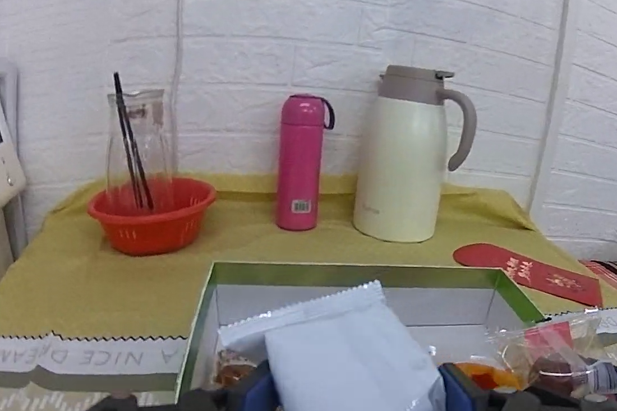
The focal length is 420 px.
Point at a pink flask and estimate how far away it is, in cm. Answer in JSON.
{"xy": [299, 161], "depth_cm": 57.8}
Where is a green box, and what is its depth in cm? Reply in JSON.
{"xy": [517, 290], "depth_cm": 37.4}
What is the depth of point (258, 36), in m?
0.543
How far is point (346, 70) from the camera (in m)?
0.602
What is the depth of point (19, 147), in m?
0.490
